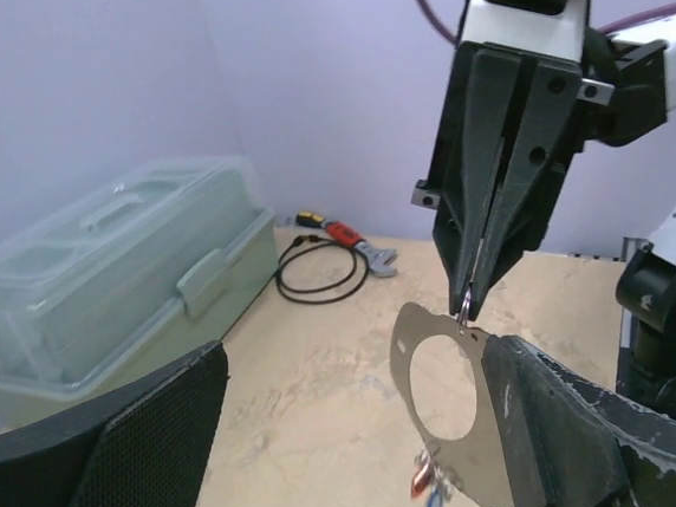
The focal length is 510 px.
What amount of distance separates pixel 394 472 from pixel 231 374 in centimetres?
27.4

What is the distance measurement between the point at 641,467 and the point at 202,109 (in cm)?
99.4

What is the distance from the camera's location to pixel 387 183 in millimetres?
944

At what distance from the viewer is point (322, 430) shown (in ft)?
1.890

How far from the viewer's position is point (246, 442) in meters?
0.582

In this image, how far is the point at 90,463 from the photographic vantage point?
7.7cm

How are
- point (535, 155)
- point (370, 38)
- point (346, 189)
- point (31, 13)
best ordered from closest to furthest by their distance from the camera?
point (535, 155), point (31, 13), point (370, 38), point (346, 189)

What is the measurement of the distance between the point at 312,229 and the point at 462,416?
0.560 m

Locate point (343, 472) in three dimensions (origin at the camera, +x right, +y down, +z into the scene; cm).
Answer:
(0.6, 22.6, 52.2)

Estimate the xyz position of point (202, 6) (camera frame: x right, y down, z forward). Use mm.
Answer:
(-239, -442, 941)

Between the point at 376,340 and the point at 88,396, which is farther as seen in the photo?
the point at 376,340

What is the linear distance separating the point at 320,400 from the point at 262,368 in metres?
0.110

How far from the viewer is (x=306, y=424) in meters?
0.587

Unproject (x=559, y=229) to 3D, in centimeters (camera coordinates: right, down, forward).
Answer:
(37.6, -4.0, 82.5)

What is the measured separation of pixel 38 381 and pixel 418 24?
67.7 centimetres

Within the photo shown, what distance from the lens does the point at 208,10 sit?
0.938 meters

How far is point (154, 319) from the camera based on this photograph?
2.051ft

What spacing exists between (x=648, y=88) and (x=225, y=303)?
1.935ft

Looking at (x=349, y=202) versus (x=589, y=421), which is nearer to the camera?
(x=589, y=421)

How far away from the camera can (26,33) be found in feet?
2.293

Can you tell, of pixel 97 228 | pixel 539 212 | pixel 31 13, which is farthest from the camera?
pixel 31 13

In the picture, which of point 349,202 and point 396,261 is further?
point 349,202

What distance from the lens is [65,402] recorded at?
0.544 meters
